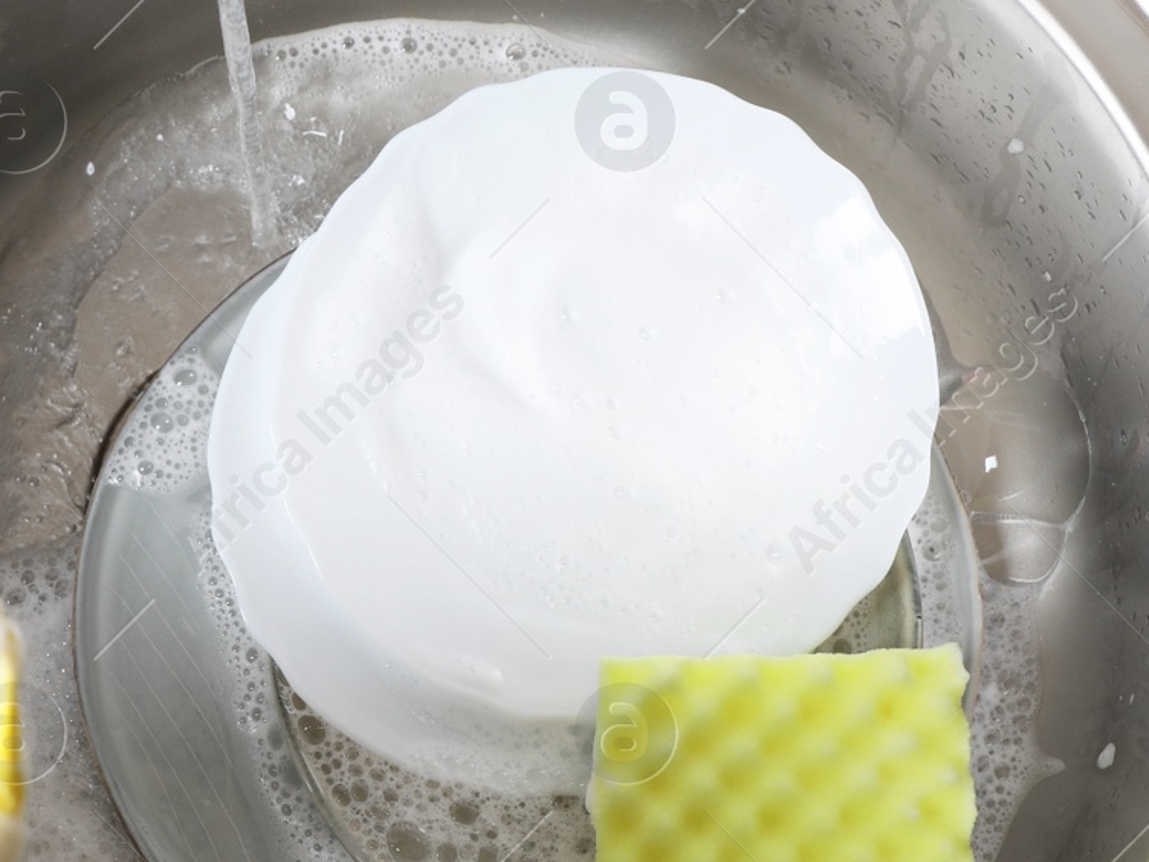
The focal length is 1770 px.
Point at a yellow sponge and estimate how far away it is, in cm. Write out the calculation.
Position in the image: (784, 783)
Edge pixels: (589, 798), (969, 768)
Size in the image = √((969 − 589)² + (798 − 768)²) = 381 px
Actual size ≈ 9.3 cm
Distance from the camera = focal length × actual size / size in the image = 1770 × 9.3 / 381 = 43.2 cm
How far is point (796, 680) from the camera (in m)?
0.430
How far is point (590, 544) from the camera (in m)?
0.429
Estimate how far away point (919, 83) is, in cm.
47.0
